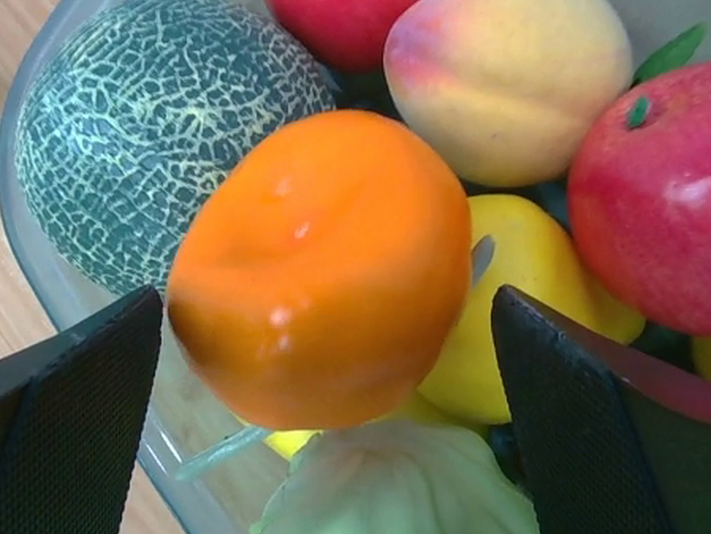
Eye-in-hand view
- camera range to the surface at column 490, row 404: 19.3 cm
- camera range to the surface at column 73, row 465: 9.9 cm
- camera range to the surface at column 94, row 325: 11.5 cm
